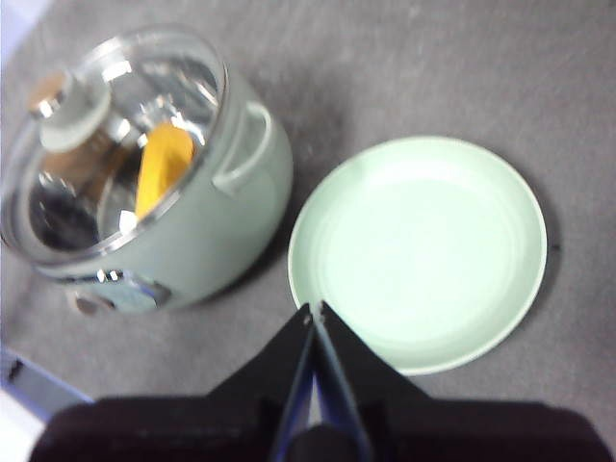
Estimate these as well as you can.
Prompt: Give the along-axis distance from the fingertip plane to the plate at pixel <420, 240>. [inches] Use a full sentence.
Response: Ignoring sideways offset, the plate at pixel <420, 240> is ahead of the fingertips along the tool axis by 8.7 in.

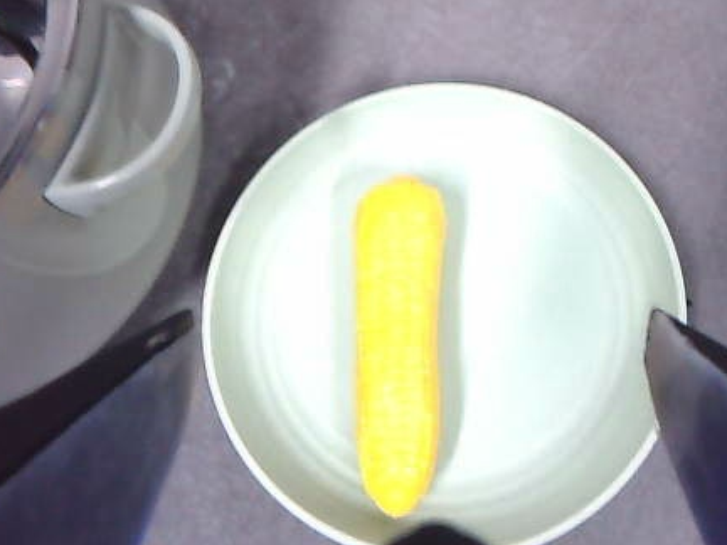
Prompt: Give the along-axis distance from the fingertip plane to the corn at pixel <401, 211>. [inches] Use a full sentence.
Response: Ignoring sideways offset, the corn at pixel <401, 211> is ahead of the fingertips along the tool axis by 6.9 in.

